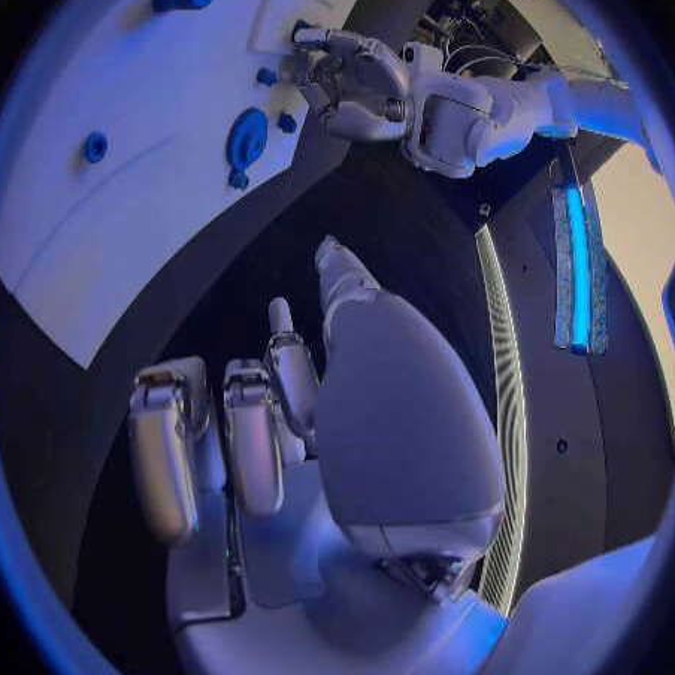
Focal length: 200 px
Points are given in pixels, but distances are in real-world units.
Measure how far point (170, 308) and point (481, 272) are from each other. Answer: 2.53 m
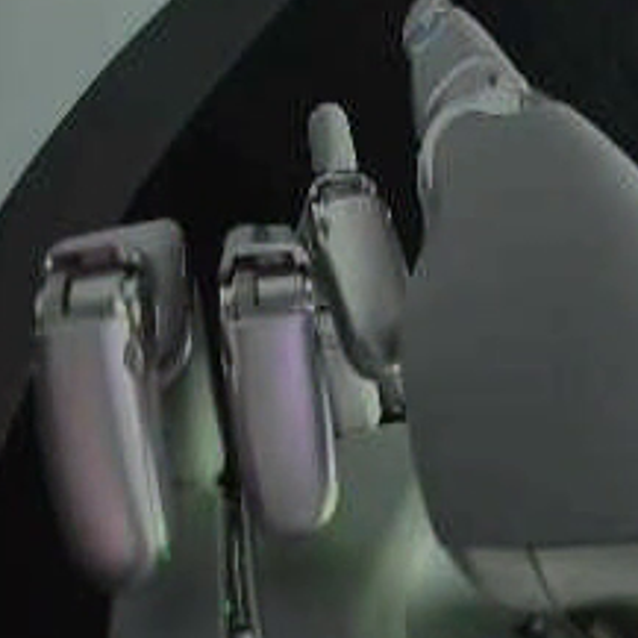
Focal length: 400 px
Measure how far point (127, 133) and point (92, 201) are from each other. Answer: 0.04 m
